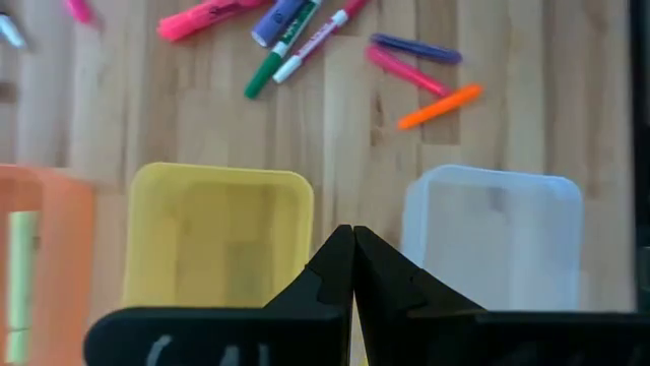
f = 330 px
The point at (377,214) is zero centimetres above the table.
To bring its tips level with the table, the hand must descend nineteen centimetres.
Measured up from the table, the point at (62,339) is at three centimetres.
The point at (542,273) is three centimetres above the table.
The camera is thirty centimetres above the table.
